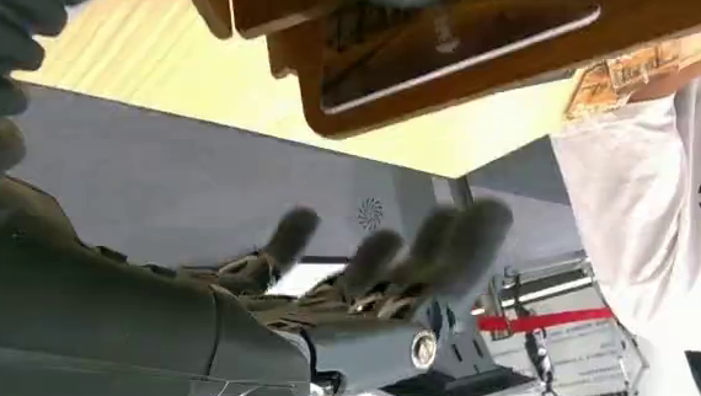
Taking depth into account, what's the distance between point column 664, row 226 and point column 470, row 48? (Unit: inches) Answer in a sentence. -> The distance separating point column 664, row 226 and point column 470, row 48 is roughly 25.9 in.
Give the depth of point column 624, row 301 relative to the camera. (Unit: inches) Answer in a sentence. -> The depth of point column 624, row 301 is 25.9 in.
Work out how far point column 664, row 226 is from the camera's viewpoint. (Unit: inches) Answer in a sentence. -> Along the camera's viewing axis, point column 664, row 226 is 25.1 in out.
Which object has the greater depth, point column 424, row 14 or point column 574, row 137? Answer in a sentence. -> Seen from the camera, of point column 424, row 14 and point column 574, row 137 the further one is point column 574, row 137.
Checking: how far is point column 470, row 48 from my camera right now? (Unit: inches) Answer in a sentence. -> Measured from the camera, point column 470, row 48 is 3.8 in away.
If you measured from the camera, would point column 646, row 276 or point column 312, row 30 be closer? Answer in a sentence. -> Of the two, point column 646, row 276 and point column 312, row 30, the one nearest the camera is point column 312, row 30.
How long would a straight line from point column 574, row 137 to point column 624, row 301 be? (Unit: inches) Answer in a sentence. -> The distance of point column 574, row 137 from point column 624, row 301 is about 8.7 in.
